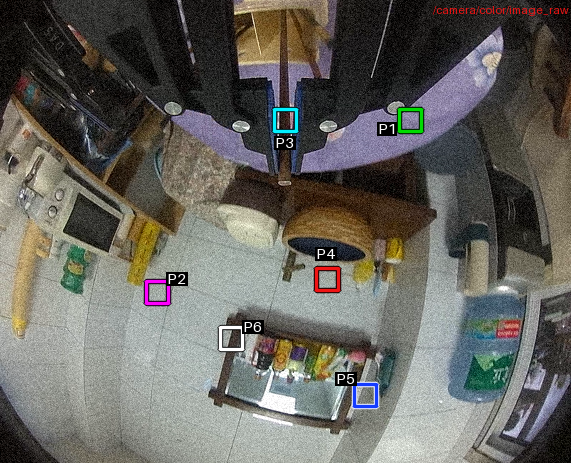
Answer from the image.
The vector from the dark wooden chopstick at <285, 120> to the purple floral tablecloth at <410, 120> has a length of 38 centimeters.
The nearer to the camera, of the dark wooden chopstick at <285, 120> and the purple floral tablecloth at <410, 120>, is the dark wooden chopstick.
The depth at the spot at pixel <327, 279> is 110 centimeters.
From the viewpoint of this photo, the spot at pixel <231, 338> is 100 centimeters away.
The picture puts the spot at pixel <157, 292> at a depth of 113 centimeters.
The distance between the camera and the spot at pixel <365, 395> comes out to 80 centimeters.
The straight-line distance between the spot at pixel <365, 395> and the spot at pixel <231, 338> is 76 centimeters.
